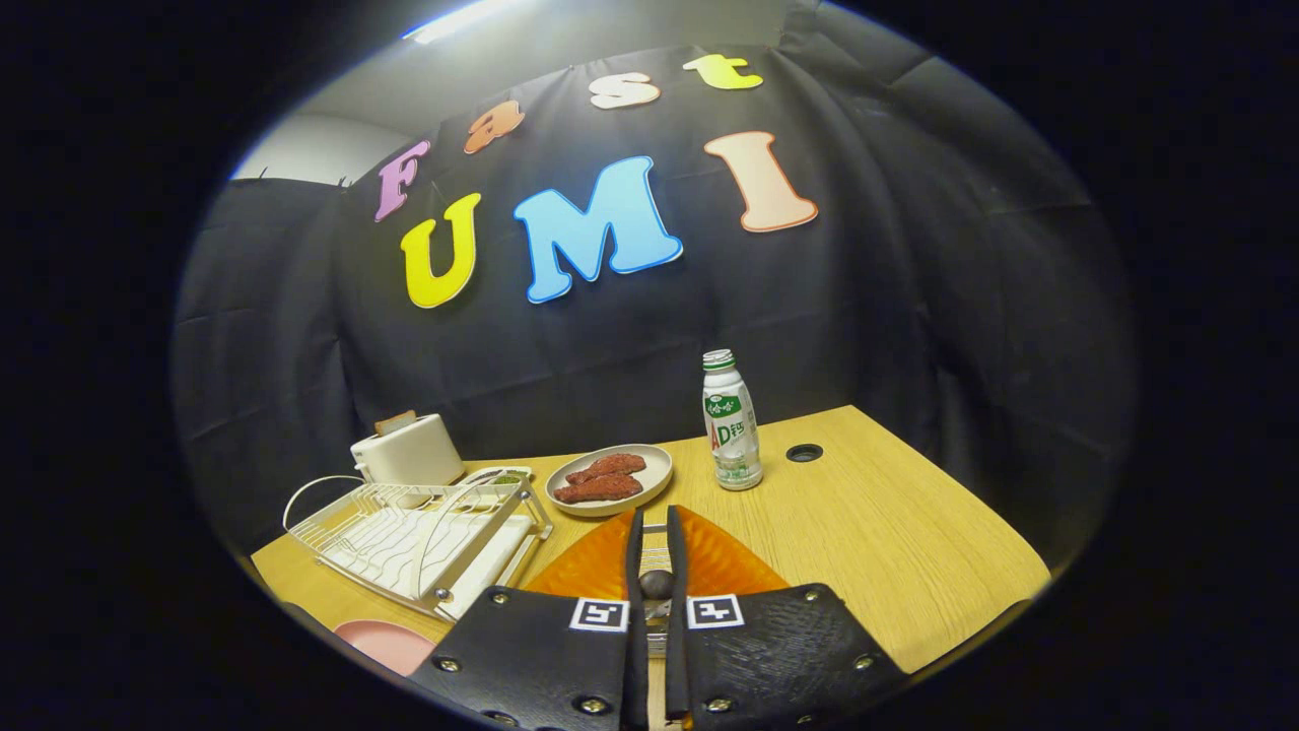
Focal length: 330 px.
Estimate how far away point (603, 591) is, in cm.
7.6
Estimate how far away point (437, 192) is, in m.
0.65
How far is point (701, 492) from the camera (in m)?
0.43
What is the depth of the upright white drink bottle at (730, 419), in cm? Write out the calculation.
Real size ≈ 6.2 cm
Edges: (704, 425), (754, 415)
Apparent size = √((754 - 704)² + (425 - 415)²) = 51 px
Distance = focal length × real size / apparent size = 330 × 6.2 / 51 = 40.1 cm
